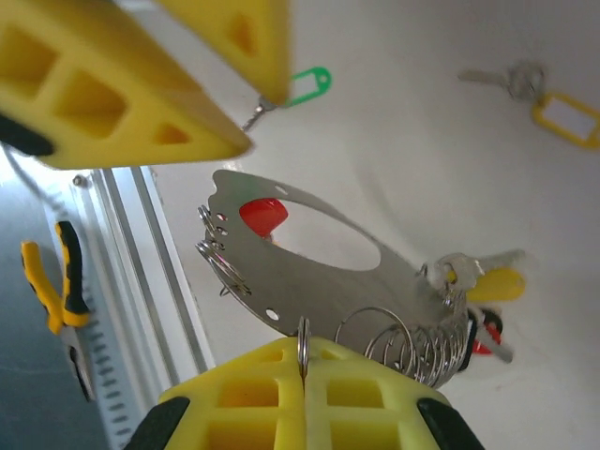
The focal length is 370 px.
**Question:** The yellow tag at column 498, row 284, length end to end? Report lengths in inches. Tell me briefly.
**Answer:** Roughly 1.2in.

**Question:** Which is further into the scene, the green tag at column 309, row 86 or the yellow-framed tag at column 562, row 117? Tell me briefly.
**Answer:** The green tag is further away.

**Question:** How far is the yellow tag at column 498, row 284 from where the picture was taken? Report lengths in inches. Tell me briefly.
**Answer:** Roughly 9.4in from the viewpoint.

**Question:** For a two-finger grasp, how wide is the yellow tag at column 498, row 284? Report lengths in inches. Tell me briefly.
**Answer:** I'd say 0.8in.

